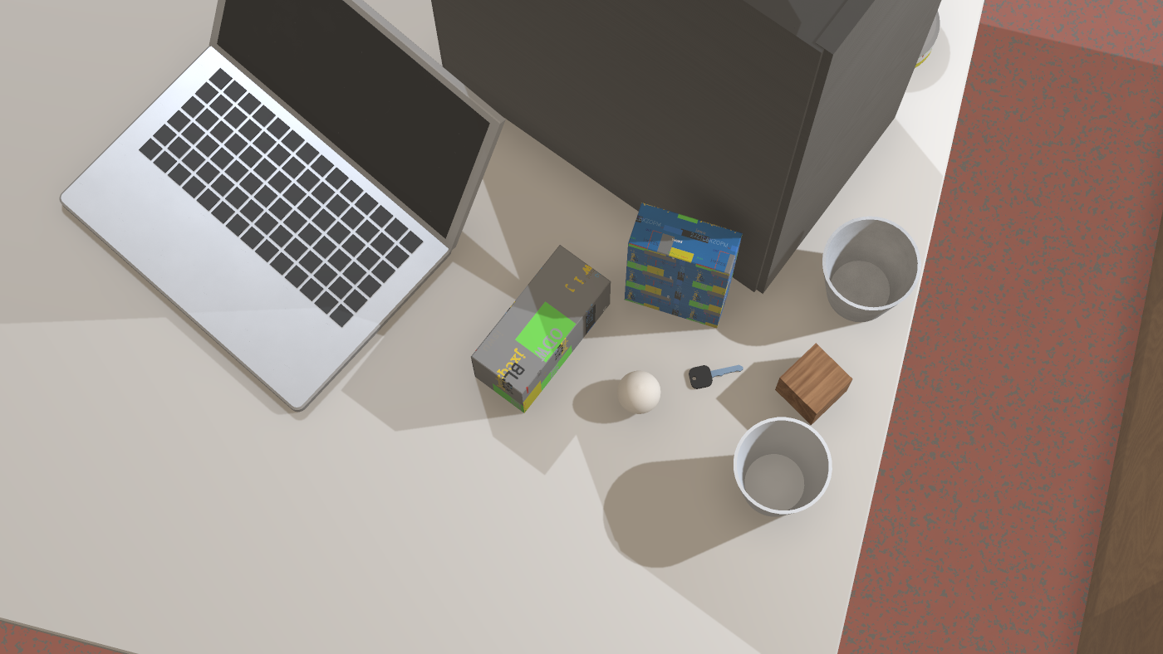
The camera is separated from the cup near [782, 466] by 1.9 metres.
The distance from the camera to the laptop near [293, 184] is 1.9 metres.
Between the point at [894, 444] and the box near [680, 265], the greater distance from the camera belongs to the point at [894, 444].
